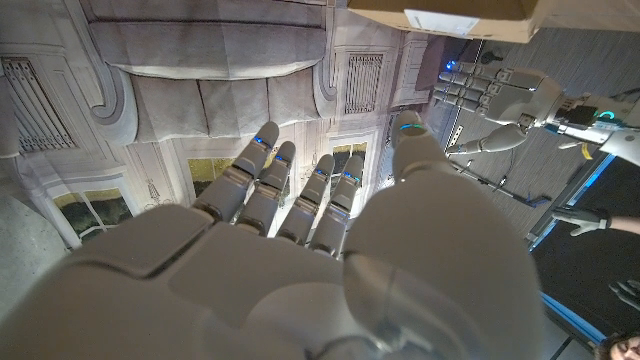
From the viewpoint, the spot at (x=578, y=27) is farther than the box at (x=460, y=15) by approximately 17.9 inches.
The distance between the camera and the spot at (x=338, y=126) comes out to 33.8 inches.
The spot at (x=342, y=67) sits 29.7 inches from the camera.
